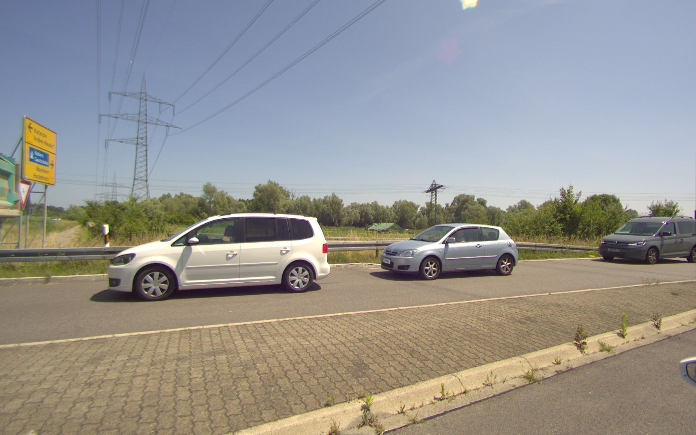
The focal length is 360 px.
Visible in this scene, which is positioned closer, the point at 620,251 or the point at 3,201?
the point at 3,201

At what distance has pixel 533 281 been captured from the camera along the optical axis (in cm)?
892

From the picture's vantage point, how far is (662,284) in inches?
315

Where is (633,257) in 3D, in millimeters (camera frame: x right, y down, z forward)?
(11983, 1507, 15102)

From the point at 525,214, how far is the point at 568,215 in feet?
14.9

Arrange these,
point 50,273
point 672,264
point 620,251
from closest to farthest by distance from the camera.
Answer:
point 50,273, point 672,264, point 620,251

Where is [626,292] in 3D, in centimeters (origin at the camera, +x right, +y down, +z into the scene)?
(544, 136, 703)

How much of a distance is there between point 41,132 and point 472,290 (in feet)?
40.8

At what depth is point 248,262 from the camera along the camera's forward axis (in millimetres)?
7105

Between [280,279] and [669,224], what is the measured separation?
16288 mm

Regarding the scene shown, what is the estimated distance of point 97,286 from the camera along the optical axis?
7553mm

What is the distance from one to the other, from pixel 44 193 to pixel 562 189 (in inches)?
1269

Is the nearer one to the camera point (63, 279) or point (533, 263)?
point (63, 279)

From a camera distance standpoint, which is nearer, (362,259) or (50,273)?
(50,273)

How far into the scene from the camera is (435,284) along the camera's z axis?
8239 mm

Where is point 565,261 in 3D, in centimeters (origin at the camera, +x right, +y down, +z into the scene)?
(785, 146, 1306)

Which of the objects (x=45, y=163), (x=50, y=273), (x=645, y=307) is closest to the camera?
(x=645, y=307)

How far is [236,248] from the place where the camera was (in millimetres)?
7020

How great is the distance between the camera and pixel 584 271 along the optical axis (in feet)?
35.1

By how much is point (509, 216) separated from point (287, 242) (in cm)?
2547

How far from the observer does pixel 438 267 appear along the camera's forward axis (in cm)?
948

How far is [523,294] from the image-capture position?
273 inches

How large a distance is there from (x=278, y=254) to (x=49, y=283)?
521cm
